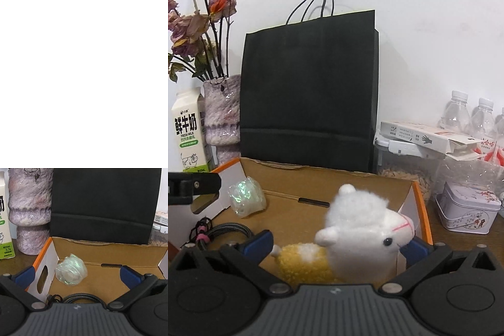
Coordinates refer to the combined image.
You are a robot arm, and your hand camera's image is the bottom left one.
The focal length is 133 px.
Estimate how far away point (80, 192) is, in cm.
28.9
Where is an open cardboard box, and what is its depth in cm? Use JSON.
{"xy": [114, 250], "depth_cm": 32.0}
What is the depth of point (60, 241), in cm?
31.9
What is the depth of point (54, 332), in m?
0.04
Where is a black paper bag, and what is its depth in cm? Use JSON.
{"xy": [105, 190], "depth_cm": 28.1}
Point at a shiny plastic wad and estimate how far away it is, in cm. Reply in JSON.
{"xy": [71, 271], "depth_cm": 25.5}
